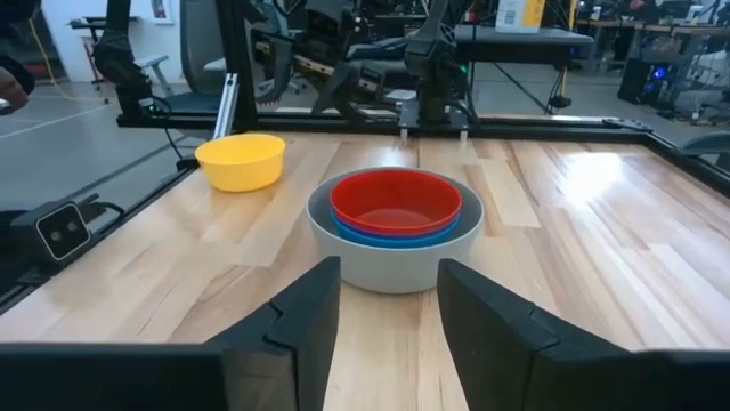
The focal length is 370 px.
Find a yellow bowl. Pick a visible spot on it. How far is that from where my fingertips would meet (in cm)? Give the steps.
Where the fingertips would meet: at (397, 271), depth ~ 10.9 cm
Yellow bowl: at (236, 167), depth ~ 46.0 cm
Forward = object depth - fingertip depth = 46.0 - 10.9 = 35.1 cm
Right of the fingertips ~ -16.6 cm
Down from the fingertips ~ -6.9 cm
Distance = sqrt(forward**2 + right**2 + down**2) = sqrt(35.1**2 + (-16.6)**2 + (-6.9)**2) = 39.4 cm
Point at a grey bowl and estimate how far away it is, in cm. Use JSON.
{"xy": [383, 270], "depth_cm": 28.2}
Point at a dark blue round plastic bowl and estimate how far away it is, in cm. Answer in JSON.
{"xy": [427, 240], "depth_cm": 28.8}
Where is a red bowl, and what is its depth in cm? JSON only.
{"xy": [389, 200], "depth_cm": 38.2}
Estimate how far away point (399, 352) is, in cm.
26.3
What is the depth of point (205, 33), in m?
2.20
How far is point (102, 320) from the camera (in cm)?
29.2
